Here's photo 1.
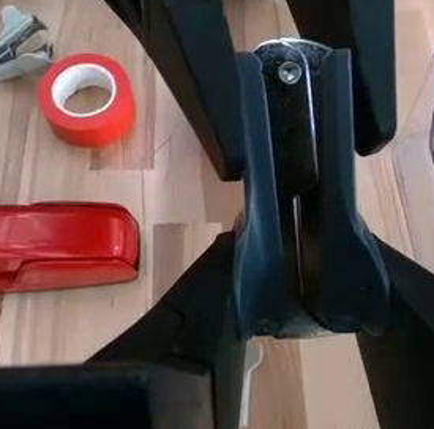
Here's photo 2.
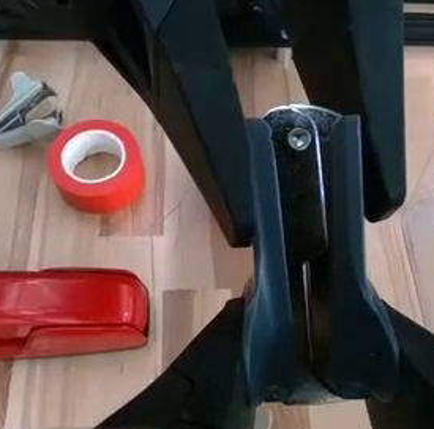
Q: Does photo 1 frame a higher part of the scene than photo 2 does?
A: no
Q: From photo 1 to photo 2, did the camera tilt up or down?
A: up
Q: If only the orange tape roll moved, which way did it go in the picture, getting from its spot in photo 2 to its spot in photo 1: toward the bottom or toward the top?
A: toward the top
